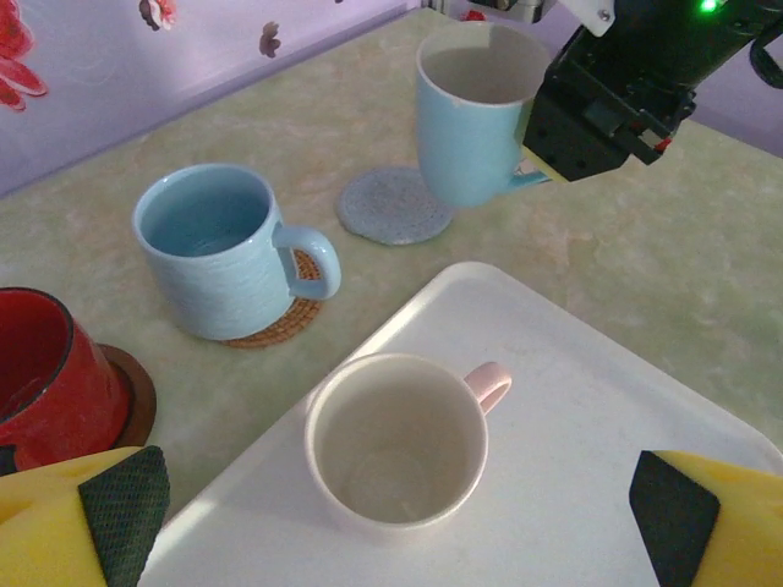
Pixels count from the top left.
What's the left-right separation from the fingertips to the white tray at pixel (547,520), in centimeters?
9.0 centimeters right
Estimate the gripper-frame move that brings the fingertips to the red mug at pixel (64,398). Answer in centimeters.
16.8 centimeters left; 9.1 centimeters down; 11.2 centimeters forward
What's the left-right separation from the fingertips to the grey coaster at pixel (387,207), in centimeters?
1.2 centimeters left
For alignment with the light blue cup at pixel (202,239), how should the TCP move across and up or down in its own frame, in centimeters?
15.3 centimeters left; 7.2 centimeters down
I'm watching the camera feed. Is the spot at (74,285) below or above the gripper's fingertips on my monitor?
above
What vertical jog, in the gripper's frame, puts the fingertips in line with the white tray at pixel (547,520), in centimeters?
18.7 centimeters down
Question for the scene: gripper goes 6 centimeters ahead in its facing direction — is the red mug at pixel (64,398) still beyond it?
yes
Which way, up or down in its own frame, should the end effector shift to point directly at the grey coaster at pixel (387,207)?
down
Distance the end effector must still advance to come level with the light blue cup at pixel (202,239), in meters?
0.272 meters
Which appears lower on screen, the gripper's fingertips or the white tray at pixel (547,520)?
the white tray at pixel (547,520)
